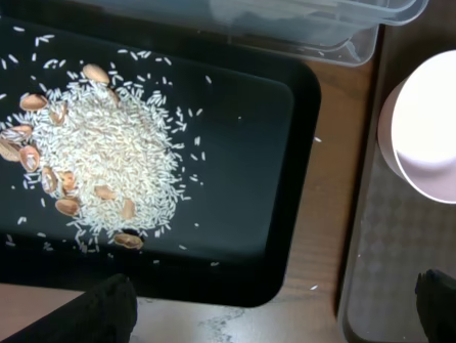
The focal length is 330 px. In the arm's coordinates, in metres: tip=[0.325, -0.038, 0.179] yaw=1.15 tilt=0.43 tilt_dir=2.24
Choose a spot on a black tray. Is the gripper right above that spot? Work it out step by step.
Black tray: pixel (249, 141)
Spot straight below the gripper: (226, 196)
Gap right in the image ≈ 0.019 m
Gap up in the image ≈ 0.045 m
Image right, in the arm's axes = (cos(yaw), sin(yaw)) = (cos(1.15), sin(1.15)) = (0.408, 0.913)
Image up, in the arm's axes = (-sin(yaw), cos(yaw)) = (-0.913, 0.408)
Move = gap right * image right + gap up * image up = 0.019 * (0.408, 0.913) + 0.045 * (-0.913, 0.408) = (-0.033, 0.036) m
Target = tip + move = (0.325, -0.038) + (-0.033, 0.036) = (0.292, -0.002) m
Distance to move = sqrt((-0.033)^2 + 0.036^2) = 0.049 m
Lined up (within 0.02 m)? 0.049 >= 0.02, so no
